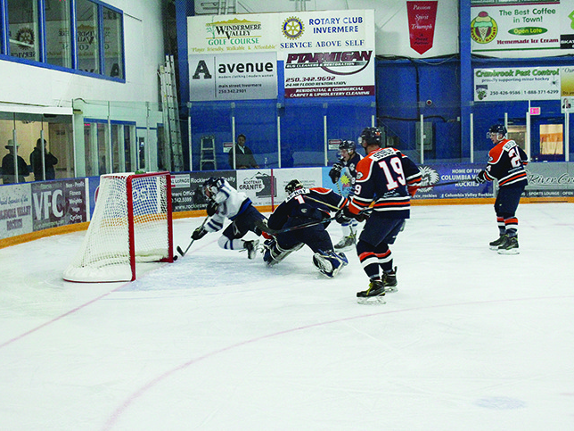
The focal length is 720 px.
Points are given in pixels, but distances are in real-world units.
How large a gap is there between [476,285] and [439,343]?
2.00m

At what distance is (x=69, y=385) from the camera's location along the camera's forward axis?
11.8 ft

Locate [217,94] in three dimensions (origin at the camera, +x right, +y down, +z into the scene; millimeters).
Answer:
(-1564, -2709, 16179)

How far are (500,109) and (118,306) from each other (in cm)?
1130

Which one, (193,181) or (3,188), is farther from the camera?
(193,181)

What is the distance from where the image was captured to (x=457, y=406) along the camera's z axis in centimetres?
316

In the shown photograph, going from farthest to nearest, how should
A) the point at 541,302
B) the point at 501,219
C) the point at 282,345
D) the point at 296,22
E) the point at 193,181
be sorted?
the point at 296,22, the point at 193,181, the point at 501,219, the point at 541,302, the point at 282,345

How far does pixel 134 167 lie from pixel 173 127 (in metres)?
1.83

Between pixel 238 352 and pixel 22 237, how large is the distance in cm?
635

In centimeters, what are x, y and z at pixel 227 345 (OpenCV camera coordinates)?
(-35, 77, 430)

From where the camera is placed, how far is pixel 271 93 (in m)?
16.1

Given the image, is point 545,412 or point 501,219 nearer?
point 545,412

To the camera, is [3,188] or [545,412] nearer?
[545,412]

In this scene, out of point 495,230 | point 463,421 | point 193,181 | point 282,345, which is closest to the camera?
point 463,421

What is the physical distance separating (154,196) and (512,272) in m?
4.89

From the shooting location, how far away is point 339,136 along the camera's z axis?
14303 mm

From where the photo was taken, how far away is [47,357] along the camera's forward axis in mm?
4145

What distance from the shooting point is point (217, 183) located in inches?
288

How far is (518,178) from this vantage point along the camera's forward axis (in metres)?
7.95

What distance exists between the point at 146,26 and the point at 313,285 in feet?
35.6

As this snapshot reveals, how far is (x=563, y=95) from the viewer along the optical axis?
16316 mm

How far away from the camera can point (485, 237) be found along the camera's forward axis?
9.25m

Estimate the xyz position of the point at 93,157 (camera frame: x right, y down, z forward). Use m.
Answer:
(-3.25, -0.97, 12.11)
